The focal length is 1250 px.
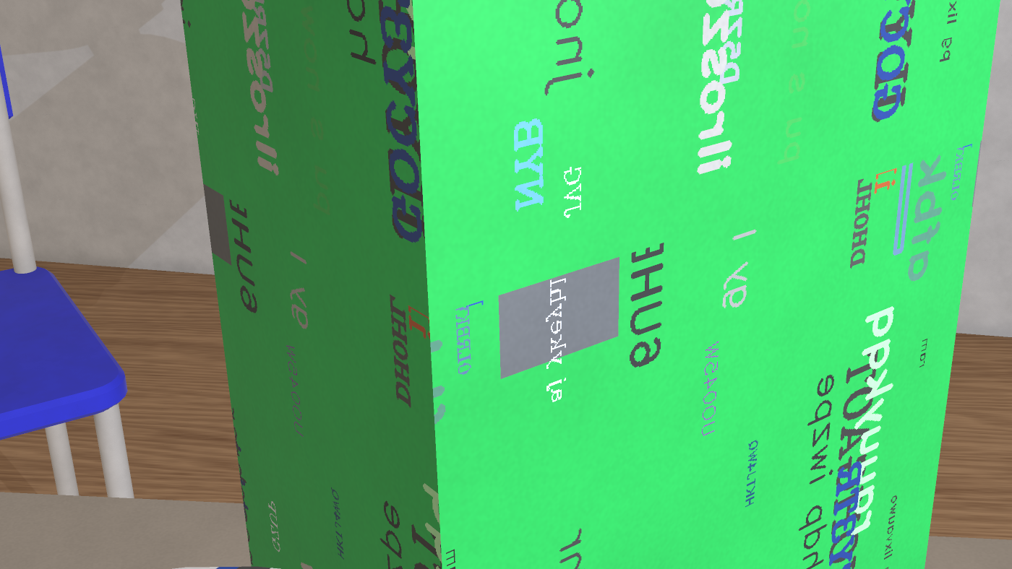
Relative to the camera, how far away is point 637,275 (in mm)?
160

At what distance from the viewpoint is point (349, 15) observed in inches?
5.47

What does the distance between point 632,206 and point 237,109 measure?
0.056m

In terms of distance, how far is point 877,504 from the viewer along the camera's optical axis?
21.4 cm

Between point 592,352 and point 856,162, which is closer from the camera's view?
point 592,352

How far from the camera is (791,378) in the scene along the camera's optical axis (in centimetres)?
18.8

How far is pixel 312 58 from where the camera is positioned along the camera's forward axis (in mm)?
149

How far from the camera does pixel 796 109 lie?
0.555 ft

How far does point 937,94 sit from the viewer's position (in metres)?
0.188

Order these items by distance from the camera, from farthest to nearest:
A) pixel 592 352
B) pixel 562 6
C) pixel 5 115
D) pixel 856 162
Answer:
pixel 5 115, pixel 856 162, pixel 592 352, pixel 562 6

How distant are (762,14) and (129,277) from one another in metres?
2.800

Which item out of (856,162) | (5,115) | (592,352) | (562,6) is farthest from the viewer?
(5,115)

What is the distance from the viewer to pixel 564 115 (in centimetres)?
14.5

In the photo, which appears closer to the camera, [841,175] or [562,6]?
[562,6]

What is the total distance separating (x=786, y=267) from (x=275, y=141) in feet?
0.241

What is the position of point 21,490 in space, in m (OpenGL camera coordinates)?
(-0.780, -0.332, -2.011)

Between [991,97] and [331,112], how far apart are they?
232.8cm

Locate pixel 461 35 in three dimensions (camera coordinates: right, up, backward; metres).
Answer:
(-0.005, 0.026, -0.133)

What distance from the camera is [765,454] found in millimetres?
190

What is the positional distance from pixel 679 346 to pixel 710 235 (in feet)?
0.052

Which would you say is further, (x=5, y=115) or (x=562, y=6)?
(x=5, y=115)

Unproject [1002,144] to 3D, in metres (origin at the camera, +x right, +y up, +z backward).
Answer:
(0.912, 0.257, -2.299)
